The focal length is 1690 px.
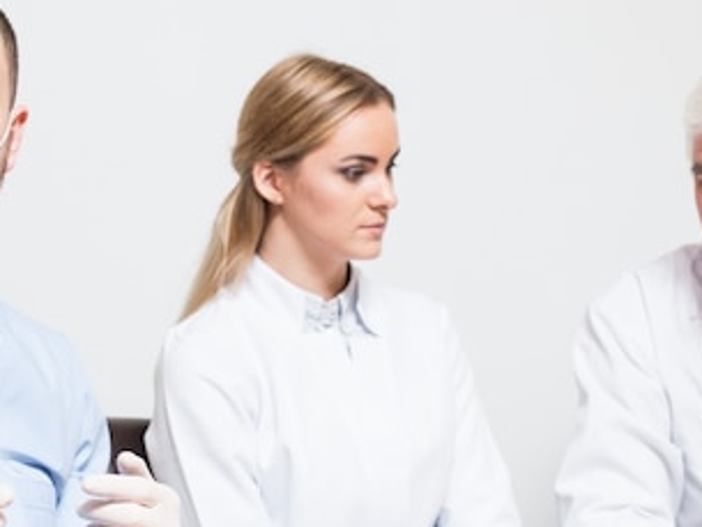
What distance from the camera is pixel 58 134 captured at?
261 cm

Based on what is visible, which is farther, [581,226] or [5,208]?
[581,226]

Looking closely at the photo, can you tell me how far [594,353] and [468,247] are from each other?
64cm

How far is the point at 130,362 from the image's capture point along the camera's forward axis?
2705mm

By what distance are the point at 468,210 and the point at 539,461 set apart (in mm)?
495

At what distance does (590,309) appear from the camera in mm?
2594

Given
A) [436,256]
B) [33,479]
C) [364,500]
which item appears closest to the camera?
[33,479]

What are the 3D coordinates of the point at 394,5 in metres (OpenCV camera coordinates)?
(0.08, -0.46, 3.07)

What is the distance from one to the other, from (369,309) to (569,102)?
3.01 ft

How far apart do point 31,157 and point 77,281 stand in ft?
0.68

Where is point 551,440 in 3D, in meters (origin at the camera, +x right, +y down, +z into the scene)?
(0.38, 0.34, 3.23)

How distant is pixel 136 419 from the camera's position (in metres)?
2.35

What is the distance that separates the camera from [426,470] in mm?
2474

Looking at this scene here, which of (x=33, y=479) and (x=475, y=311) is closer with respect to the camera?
(x=33, y=479)

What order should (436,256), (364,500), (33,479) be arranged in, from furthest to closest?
(436,256) > (364,500) > (33,479)

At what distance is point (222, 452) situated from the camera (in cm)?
229

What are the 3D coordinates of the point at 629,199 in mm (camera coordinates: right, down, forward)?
(540, -125, 3348)

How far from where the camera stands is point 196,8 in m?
2.78

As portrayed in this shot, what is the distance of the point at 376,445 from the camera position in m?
2.41

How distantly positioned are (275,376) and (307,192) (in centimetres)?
28

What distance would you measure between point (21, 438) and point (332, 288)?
84 centimetres

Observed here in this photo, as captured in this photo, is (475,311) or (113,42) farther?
(475,311)

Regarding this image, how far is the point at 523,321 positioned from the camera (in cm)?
323
